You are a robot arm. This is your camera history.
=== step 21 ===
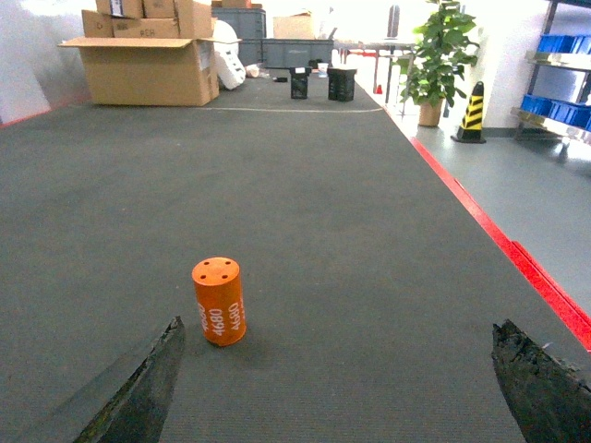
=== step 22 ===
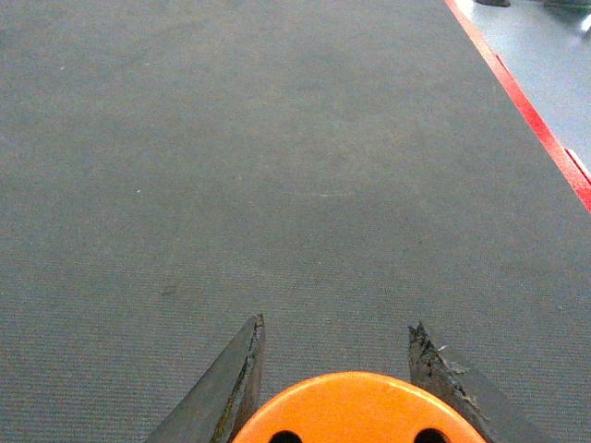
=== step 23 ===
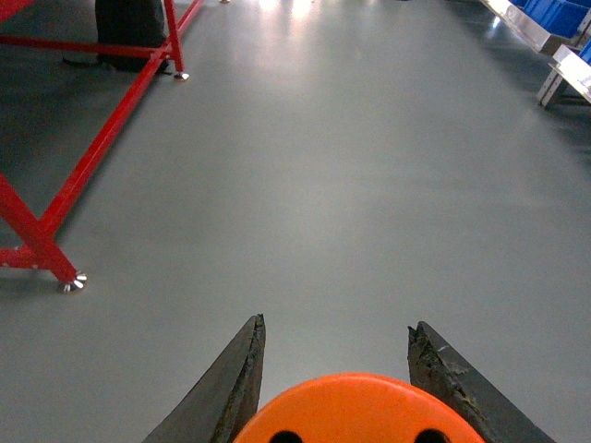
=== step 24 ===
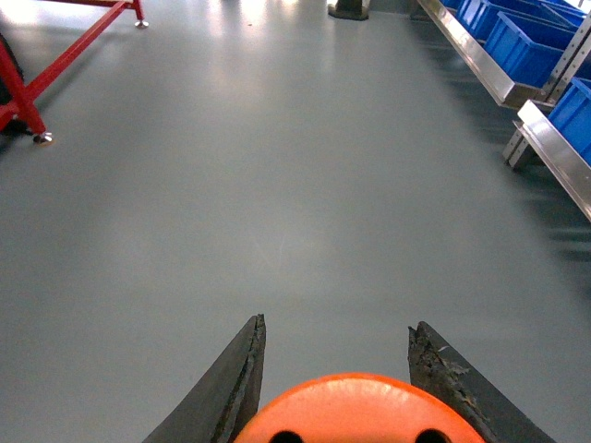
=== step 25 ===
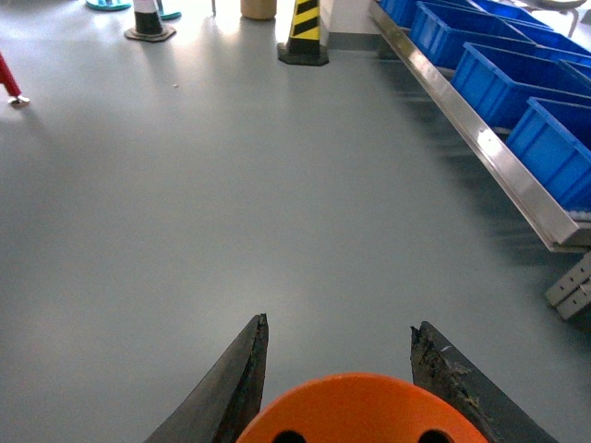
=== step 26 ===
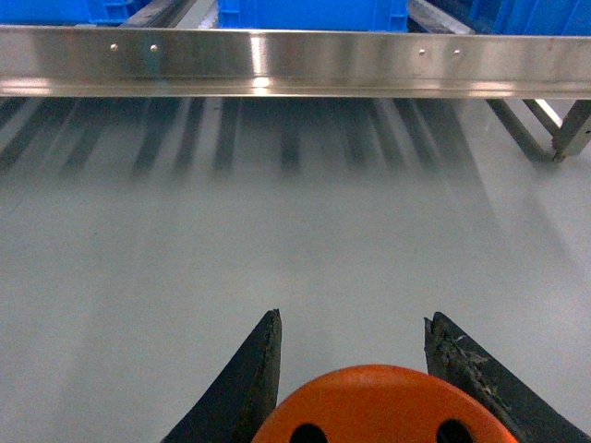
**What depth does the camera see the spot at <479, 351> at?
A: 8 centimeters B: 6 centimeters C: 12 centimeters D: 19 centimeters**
A

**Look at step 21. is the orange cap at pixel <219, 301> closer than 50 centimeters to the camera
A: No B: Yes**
B

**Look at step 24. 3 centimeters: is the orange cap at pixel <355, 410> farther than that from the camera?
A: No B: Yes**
B

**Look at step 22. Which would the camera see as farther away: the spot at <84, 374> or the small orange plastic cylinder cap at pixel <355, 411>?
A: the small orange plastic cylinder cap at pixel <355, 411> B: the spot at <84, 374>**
B

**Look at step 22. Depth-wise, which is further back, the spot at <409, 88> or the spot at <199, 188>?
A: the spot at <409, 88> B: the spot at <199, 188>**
A

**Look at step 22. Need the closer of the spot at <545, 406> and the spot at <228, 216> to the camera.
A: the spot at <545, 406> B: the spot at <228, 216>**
A

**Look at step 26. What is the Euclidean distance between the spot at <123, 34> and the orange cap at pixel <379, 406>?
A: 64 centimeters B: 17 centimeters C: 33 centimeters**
A

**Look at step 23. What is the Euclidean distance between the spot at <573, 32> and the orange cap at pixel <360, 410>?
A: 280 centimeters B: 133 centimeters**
A

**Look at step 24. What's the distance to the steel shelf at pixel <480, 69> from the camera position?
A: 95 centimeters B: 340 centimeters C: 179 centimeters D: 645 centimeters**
C

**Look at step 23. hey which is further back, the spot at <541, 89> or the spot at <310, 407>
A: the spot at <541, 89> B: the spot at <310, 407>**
A

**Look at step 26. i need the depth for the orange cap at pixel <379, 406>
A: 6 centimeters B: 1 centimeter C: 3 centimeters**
A

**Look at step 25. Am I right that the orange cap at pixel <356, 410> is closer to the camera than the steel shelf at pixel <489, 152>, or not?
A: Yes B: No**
A

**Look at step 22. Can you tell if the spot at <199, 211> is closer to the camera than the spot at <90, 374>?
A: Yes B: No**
B

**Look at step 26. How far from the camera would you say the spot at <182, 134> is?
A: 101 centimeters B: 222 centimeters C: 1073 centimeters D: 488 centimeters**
A

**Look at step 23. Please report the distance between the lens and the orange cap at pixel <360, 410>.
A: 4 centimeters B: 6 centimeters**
B

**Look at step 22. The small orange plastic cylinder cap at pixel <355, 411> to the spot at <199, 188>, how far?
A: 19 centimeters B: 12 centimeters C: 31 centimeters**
C

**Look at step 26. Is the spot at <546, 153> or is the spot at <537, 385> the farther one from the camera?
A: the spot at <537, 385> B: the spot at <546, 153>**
B

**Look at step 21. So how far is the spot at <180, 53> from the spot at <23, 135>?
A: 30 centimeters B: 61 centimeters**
B

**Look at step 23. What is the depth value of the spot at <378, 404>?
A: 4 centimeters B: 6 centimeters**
B

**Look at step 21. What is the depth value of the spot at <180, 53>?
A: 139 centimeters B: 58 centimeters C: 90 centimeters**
A

